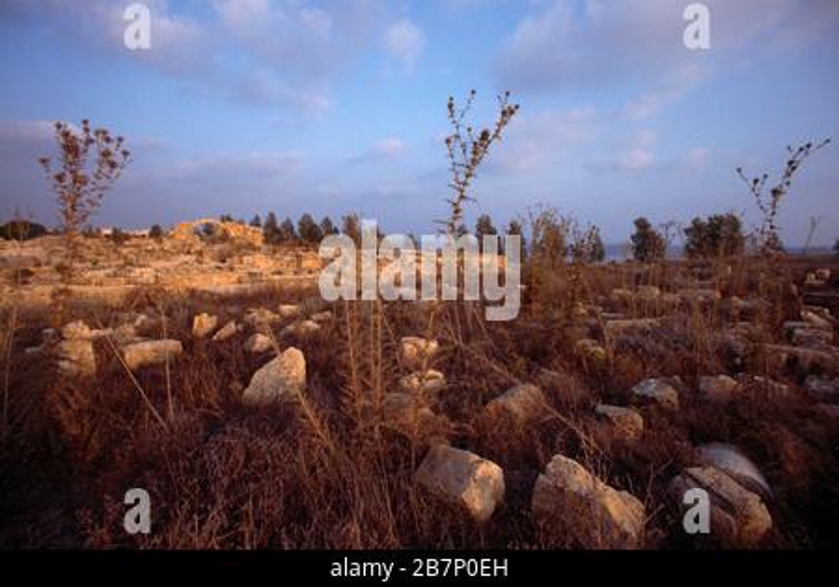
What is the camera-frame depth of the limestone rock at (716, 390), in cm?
409.6
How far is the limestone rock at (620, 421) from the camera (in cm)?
357.0
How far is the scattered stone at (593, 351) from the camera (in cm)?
508.2
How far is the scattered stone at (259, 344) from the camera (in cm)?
564.1
